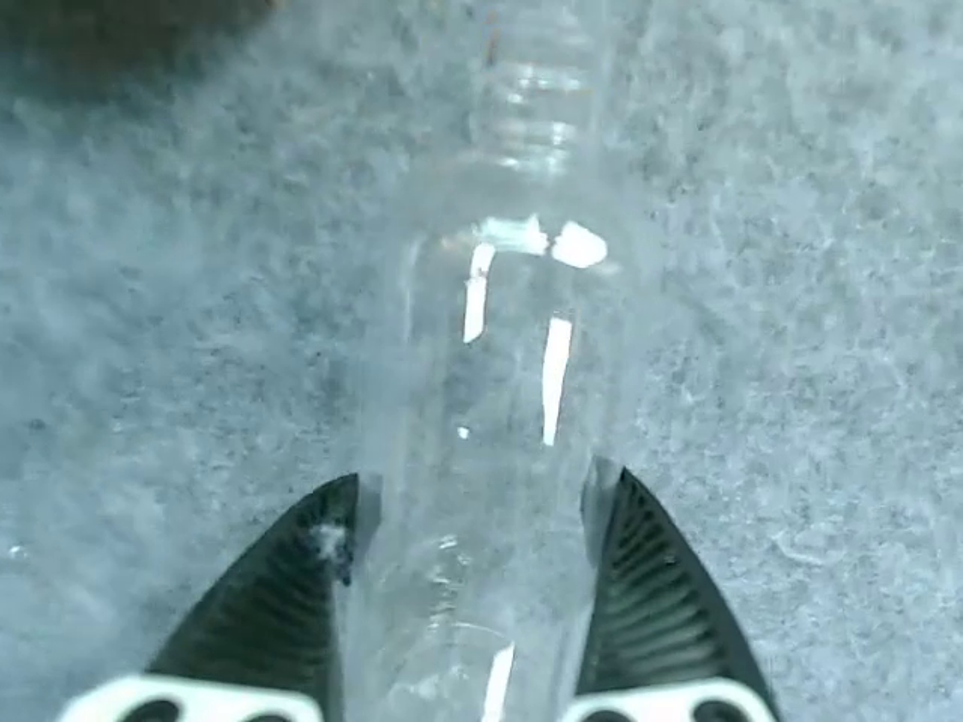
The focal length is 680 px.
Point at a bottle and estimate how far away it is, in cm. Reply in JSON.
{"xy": [519, 300], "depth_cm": 13.3}
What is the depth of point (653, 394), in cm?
14.0
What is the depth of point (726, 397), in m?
0.144
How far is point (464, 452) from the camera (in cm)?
13.3
